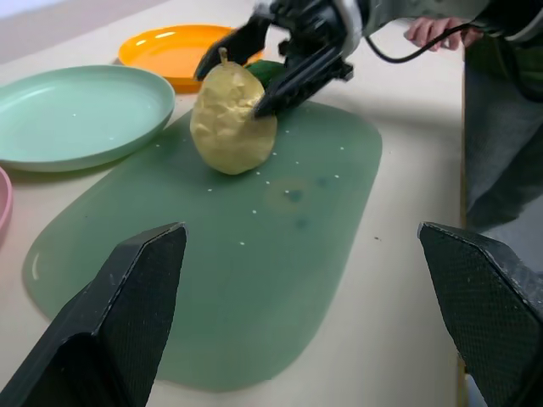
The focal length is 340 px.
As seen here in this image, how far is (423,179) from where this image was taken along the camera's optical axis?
298 millimetres

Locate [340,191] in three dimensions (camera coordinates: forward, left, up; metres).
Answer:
(0.278, -0.058, 0.012)

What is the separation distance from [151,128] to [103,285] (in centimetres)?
26.6

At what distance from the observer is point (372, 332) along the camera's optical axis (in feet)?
0.634

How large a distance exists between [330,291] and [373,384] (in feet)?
0.188

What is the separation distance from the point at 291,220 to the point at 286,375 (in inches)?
4.34

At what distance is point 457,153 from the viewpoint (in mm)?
329

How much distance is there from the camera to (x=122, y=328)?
0.063 meters

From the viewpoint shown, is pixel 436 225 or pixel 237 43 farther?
pixel 237 43

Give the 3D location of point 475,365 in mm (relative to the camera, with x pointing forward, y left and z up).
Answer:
(75, -47, -36)

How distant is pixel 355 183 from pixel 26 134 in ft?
1.036

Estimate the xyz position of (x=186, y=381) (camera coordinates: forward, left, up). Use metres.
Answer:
(0.168, 0.043, -0.090)

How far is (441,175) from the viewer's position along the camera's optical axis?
30.2 cm

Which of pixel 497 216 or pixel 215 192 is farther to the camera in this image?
pixel 497 216

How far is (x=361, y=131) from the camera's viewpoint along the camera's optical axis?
13.59 inches

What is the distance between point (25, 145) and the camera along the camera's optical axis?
0.306 m

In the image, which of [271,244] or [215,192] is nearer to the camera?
[271,244]

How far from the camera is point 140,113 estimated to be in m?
0.355

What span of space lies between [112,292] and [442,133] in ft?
1.229

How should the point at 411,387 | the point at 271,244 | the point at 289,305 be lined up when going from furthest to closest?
the point at 271,244 > the point at 289,305 > the point at 411,387

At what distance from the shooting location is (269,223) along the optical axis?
9.81 inches

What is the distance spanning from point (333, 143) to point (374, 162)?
0.044 metres

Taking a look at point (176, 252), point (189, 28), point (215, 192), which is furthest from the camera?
point (189, 28)
